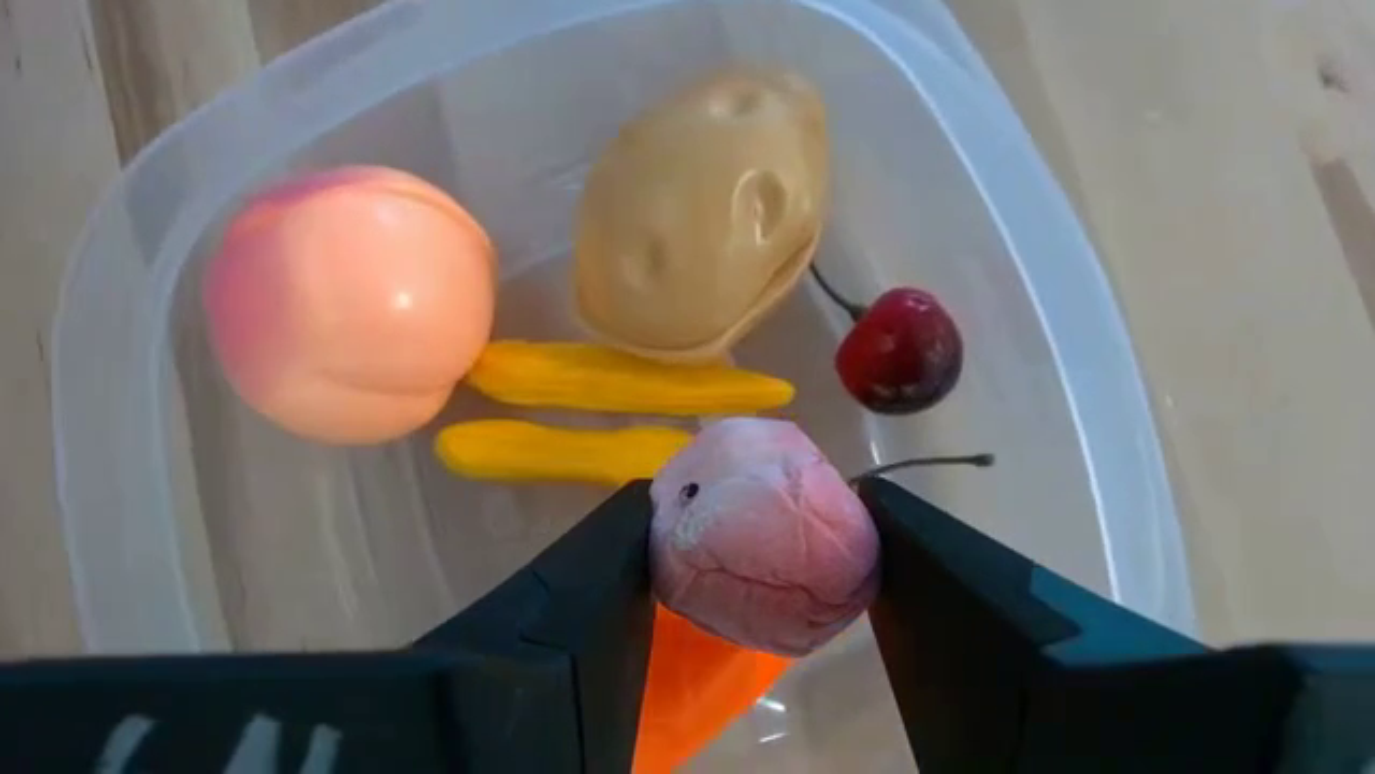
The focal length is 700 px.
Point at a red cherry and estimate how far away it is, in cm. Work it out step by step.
Position in the image: (899, 349)
Edge pixels: (840, 344), (951, 317)
Apparent size = √((951 - 840)² + (344 - 317)²) = 114 px
Physical size ≈ 2.0 cm
Distance = focal length × physical size / apparent size = 700 × 2.0 / 114 = 12.3 cm
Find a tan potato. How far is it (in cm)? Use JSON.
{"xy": [699, 211], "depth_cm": 11.6}
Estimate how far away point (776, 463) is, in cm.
8.9
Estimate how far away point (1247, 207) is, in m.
0.14
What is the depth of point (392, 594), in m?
0.15
